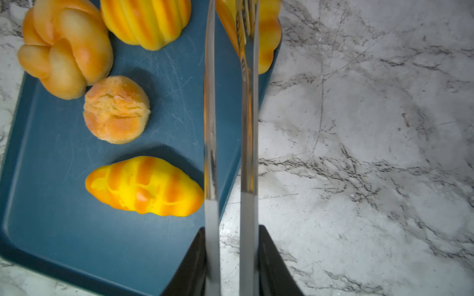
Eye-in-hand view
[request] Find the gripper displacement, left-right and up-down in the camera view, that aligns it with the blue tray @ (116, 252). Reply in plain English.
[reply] Shift it 15.1 cm to the left and 12.8 cm down.
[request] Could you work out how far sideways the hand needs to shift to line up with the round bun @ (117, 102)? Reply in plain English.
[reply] I'd say 11.4 cm to the left.
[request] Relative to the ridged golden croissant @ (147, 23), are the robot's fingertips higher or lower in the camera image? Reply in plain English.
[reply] The robot's fingertips are lower in the camera image.
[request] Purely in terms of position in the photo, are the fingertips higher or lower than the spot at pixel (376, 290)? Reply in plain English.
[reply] The fingertips are higher in the photo.
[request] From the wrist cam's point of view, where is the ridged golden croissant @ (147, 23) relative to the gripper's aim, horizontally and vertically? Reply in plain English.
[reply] 8.3 cm to the left and 11.4 cm up, roughly.
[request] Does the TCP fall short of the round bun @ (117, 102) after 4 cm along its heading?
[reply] yes
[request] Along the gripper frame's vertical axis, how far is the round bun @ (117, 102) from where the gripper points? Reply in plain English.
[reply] 4.9 cm up.
